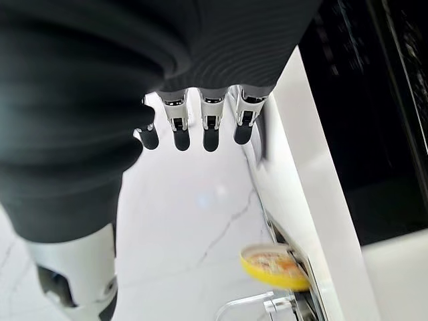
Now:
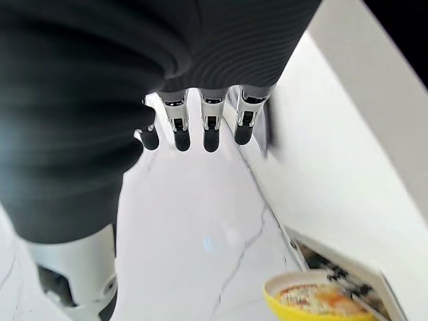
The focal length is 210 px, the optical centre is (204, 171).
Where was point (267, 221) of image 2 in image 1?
[252, 201]
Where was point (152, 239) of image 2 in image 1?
[155, 202]
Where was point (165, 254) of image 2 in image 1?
[164, 215]
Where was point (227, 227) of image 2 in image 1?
[219, 201]
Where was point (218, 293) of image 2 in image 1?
[204, 251]
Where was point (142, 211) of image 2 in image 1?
[147, 177]
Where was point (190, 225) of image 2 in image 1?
[189, 195]
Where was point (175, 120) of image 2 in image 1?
on the gripper
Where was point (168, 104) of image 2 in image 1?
on the gripper
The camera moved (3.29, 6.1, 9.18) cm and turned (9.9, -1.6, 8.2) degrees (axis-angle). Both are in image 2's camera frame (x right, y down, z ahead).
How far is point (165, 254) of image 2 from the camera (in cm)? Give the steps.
Same point in image 1: (164, 215)
Lens distortion: small
With the camera's turn undone = (164, 215) rotated by (-9.9, 1.6, -8.2) degrees = (178, 260)
Shift in x = 178 - 165 = 13 px
Pixels from centre = 178 - 204 = -26 px
Depth = (focal length * move right - pixels from centre * move ahead) / shift = (210 * 3.29 - (-26) * 9.18) / 13 = (690.9 - (-238.68)) / 13 = 929.58 / 13 = 71.5 cm
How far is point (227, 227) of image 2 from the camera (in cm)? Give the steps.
Same point in image 1: (219, 201)
Lens distortion: small
With the camera's turn undone = (219, 201) rotated by (-9.9, 1.6, -8.2) degrees = (233, 236)
Shift in y = 236 - 227 = 9 px, too small to triangulate
Depth by eye ~ 70.2 cm
